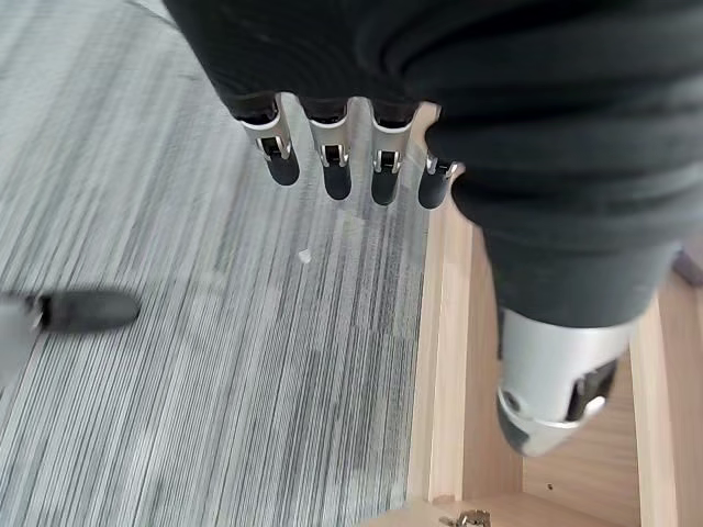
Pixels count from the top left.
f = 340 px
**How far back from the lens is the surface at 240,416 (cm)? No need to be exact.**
56 cm.

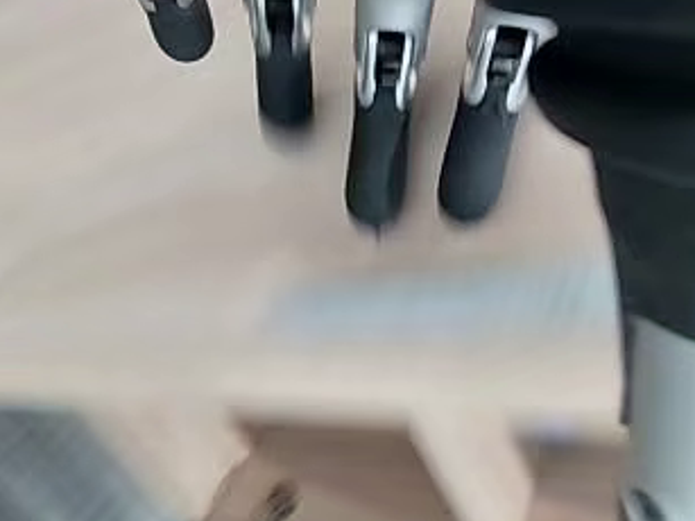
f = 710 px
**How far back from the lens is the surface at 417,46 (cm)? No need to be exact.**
16 cm.

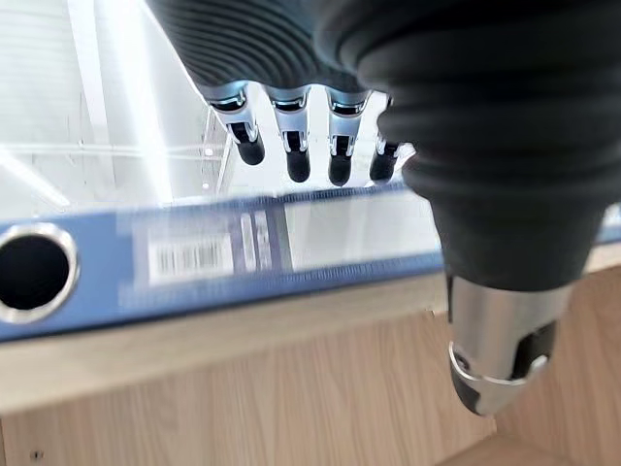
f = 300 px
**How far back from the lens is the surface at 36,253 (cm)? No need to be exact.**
10 cm.

